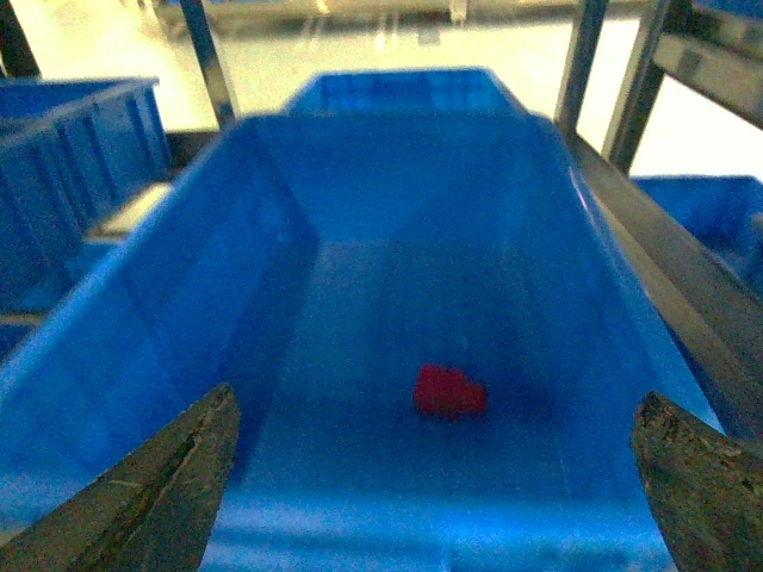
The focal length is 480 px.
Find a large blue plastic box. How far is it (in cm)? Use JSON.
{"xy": [155, 298], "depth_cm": 33.3}
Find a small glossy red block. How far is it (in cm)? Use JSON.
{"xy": [451, 391], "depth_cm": 39.9}
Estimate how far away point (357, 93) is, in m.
0.891
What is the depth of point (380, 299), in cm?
52.9
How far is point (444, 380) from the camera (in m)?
0.406
